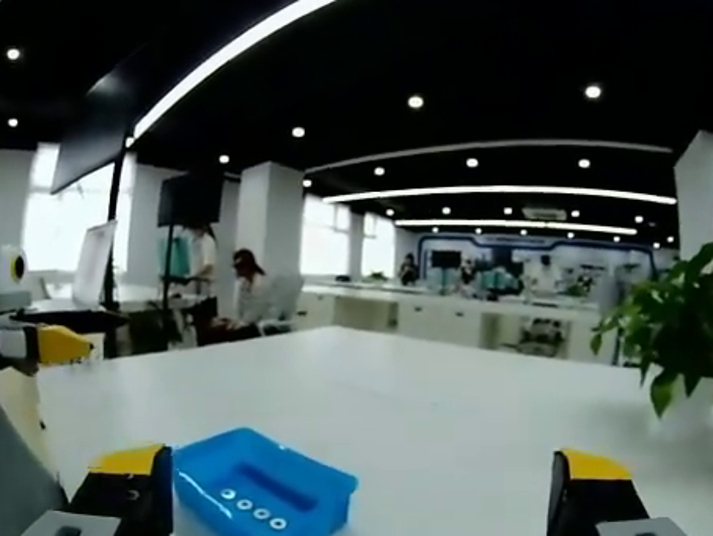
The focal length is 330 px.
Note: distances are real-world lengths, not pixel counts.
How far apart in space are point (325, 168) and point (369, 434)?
465.9cm

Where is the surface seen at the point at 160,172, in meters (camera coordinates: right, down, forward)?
(-2.706, -1.381, 3.921)

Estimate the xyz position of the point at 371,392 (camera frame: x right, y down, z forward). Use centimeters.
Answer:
(3.0, 25.3, 64.5)

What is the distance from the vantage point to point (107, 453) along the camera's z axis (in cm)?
28.7

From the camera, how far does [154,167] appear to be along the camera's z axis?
383.2cm

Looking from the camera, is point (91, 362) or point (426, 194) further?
point (426, 194)

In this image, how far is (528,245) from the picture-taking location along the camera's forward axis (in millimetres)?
4962

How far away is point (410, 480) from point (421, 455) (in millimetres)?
67

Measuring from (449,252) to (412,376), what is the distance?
461.5 cm

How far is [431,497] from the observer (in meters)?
0.300

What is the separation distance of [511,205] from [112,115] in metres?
5.548

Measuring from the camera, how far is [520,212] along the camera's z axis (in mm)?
5020

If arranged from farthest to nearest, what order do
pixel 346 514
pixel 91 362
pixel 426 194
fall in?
pixel 426 194, pixel 91 362, pixel 346 514

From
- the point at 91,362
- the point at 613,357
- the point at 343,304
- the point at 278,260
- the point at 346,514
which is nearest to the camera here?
the point at 346,514

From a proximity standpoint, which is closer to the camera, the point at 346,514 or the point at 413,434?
the point at 346,514

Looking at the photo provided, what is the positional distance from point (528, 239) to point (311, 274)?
3.590 metres

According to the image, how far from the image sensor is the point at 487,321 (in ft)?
9.161

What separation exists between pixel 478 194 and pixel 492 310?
317.5cm

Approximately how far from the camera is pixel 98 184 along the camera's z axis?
10.388 ft

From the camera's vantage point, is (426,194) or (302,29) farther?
(426,194)

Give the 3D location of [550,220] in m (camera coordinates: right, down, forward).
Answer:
(3.157, -0.823, 4.741)

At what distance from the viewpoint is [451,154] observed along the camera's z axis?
4193mm

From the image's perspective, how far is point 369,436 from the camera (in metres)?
0.456
